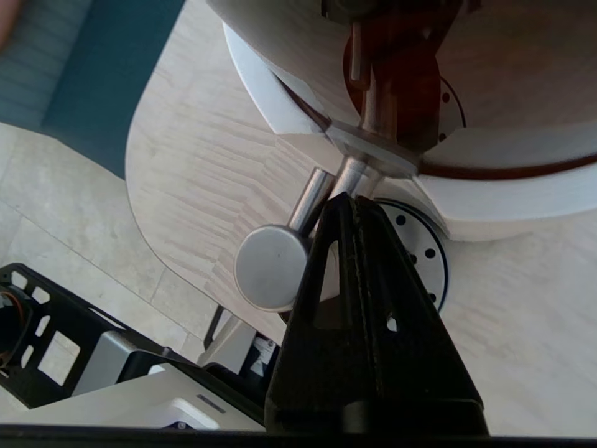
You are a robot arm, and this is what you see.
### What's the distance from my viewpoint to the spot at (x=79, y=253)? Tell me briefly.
I'd estimate 1631 millimeters.

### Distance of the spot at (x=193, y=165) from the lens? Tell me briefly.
The camera is 445 millimeters from the spot at (x=193, y=165).

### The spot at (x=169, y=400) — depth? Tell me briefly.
I'd say 438 millimeters.

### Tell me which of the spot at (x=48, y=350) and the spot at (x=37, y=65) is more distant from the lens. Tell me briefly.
Probably the spot at (x=37, y=65).

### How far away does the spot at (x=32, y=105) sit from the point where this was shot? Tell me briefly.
About 1016 millimeters from the camera.

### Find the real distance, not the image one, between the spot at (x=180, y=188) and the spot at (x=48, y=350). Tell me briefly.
Best guess: 330 millimeters.

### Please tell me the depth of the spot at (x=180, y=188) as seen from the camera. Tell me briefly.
It's about 449 millimeters away.

